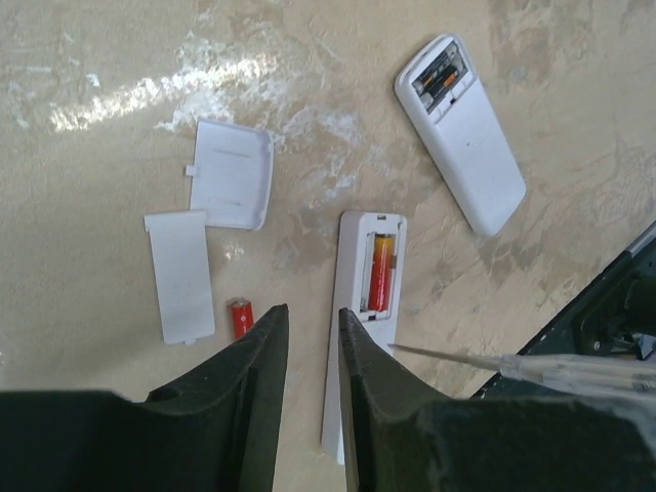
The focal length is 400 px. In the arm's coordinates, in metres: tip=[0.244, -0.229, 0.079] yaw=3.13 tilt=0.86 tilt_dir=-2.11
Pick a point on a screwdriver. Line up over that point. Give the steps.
Screwdriver: pixel (577, 374)
Going straight down, the gripper lands at: (249, 281)
Offset right in the image ≈ 0.061 m
Offset up in the image ≈ -0.012 m
Image right, in the arm's axes = (cos(yaw), sin(yaw)) = (cos(3.13), sin(3.13)) = (-1.000, 0.012)
Image up, in the arm's axes = (-sin(yaw), cos(yaw)) = (-0.012, -1.000)
Move = offset right · image right + offset up · image up = 0.061 · (-1.000, 0.012) + (-0.012) · (-0.012, -1.000) = (-0.061, 0.013) m
New position = tip + move = (0.244, -0.229) + (-0.061, 0.013) = (0.183, -0.216) m
Distance to move = √((-0.061)² + 0.013²) = 0.062 m
Lined up already (within 0.02 m)? 0.062 ≥ 0.02, so no
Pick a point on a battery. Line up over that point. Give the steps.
Battery: pixel (383, 243)
Going straight down, the gripper lands at: (249, 281)
Offset right in the image ≈ 0.071 m
Offset up in the image ≈ 0.019 m
Image right, in the arm's axes = (cos(yaw), sin(yaw)) = (cos(3.13), sin(3.13)) = (-1.000, 0.012)
Image up, in the arm's axes = (-sin(yaw), cos(yaw)) = (-0.012, -1.000)
Move = offset right · image right + offset up · image up = 0.071 · (-1.000, 0.012) + 0.019 · (-0.012, -1.000) = (-0.071, -0.018) m
New position = tip + move = (0.244, -0.229) + (-0.071, -0.018) = (0.173, -0.247) m
Distance to move = √((-0.071)² + (-0.018)²) = 0.073 m
Lined up already (within 0.02 m)? 0.073 ≥ 0.02, so no
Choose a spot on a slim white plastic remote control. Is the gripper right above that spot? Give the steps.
Slim white plastic remote control: pixel (441, 92)
Going straight down, the gripper lands at: (249, 281)
Offset right in the image ≈ 0.116 m
Offset up in the image ≈ 0.107 m
Image right, in the arm's axes = (cos(yaw), sin(yaw)) = (cos(3.13), sin(3.13)) = (-1.000, 0.012)
Image up, in the arm's axes = (-sin(yaw), cos(yaw)) = (-0.012, -1.000)
Move = offset right · image right + offset up · image up = 0.116 · (-1.000, 0.012) + 0.107 · (-0.012, -1.000) = (-0.117, -0.106) m
New position = tip + move = (0.244, -0.229) + (-0.117, -0.106) = (0.127, -0.335) m
Distance to move = √((-0.117)² + (-0.106)²) = 0.158 m
Lined up (within 0.02 m)? 0.158 ≥ 0.02, so no
